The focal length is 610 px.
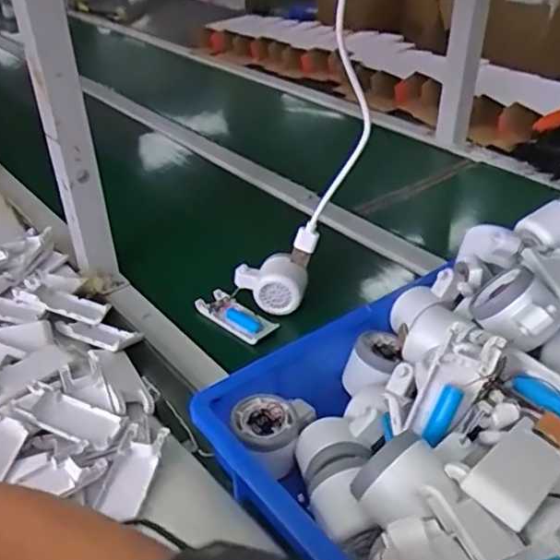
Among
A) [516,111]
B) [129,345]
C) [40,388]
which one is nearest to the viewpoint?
[40,388]

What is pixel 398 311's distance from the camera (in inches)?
23.90

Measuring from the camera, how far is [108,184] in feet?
4.529

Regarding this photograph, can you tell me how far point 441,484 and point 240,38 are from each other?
1525 mm

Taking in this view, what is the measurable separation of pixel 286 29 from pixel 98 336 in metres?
1.303

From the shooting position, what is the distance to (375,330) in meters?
0.596

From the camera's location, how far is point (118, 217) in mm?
1405

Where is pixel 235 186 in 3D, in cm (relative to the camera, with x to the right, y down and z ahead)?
(-9.4, -19.5, 129.3)

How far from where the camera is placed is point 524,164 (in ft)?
3.385

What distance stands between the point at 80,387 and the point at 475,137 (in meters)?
0.883

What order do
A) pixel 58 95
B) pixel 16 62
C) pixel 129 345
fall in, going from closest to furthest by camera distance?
1. pixel 129 345
2. pixel 58 95
3. pixel 16 62

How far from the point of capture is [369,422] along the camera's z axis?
488 mm

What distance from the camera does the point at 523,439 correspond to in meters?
0.408

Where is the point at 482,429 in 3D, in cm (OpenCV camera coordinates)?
(13.9, 10.2, 42.4)

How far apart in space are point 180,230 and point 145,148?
7.52 inches

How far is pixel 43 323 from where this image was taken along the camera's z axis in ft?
2.112

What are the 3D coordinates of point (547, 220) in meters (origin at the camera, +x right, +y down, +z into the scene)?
(0.264, -0.058, 0.623)

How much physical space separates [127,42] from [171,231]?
0.877 metres

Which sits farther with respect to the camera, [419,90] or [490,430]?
[419,90]

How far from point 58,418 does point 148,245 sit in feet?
2.793

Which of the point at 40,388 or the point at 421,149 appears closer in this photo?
the point at 40,388

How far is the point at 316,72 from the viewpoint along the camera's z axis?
4.877ft

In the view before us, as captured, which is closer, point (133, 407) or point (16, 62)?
point (133, 407)
